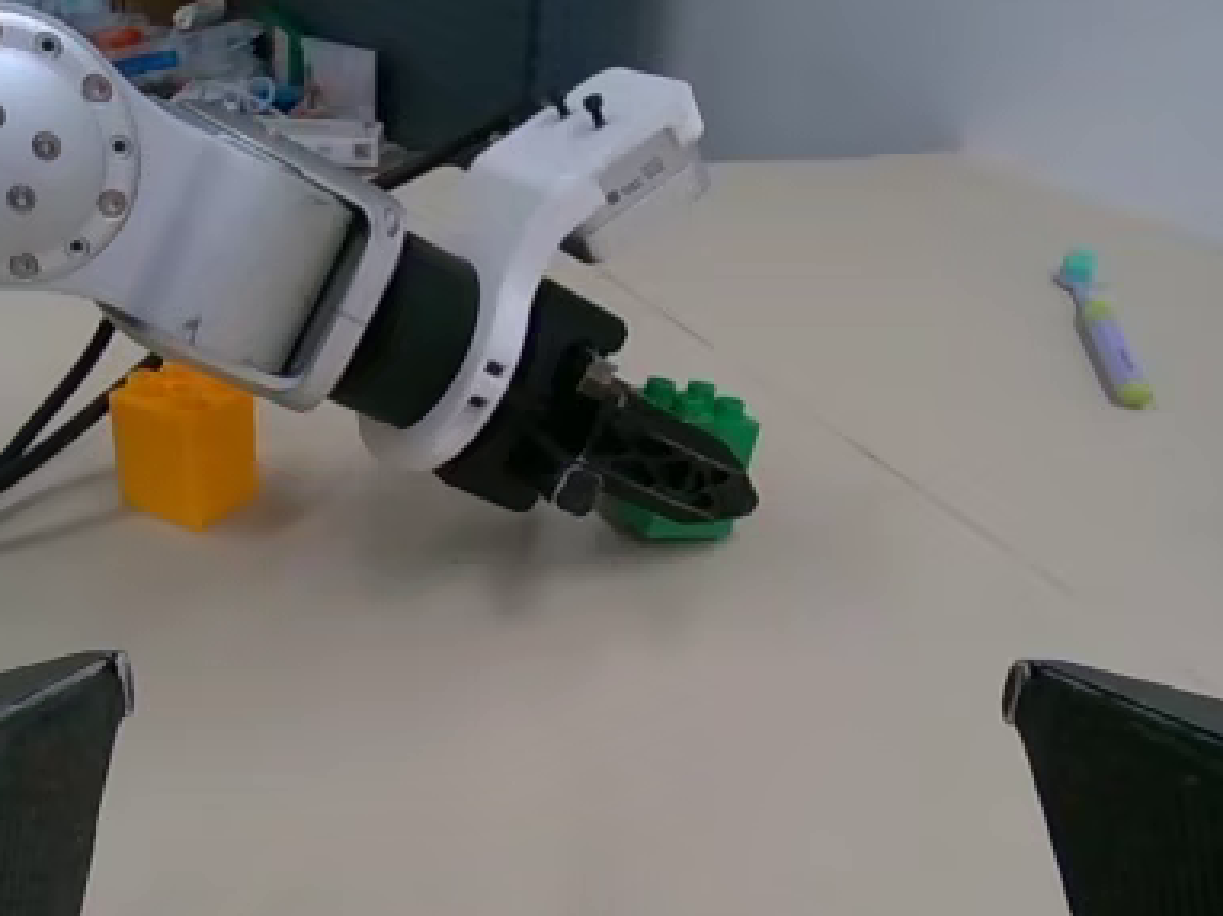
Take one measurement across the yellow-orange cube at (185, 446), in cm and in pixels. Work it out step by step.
Physical span ~ 4.0 cm
Edge pixels: (118, 449), (259, 443)
Span in the image = sqrt((259 - 118)**2 + (449 - 443)**2) = 141 px
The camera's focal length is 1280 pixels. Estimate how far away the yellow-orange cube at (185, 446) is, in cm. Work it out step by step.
Depth = focal length * physical span / span in the image = 1280 * 4.0 / 141 = 36.3 cm
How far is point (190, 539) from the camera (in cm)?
36.3
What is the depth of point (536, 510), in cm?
38.9
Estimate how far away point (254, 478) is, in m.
0.385
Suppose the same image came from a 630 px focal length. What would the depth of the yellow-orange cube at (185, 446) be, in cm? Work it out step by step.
Depth = focal length * physical span / span in the image = 630 * 4.0 / 141 = 17.9 cm
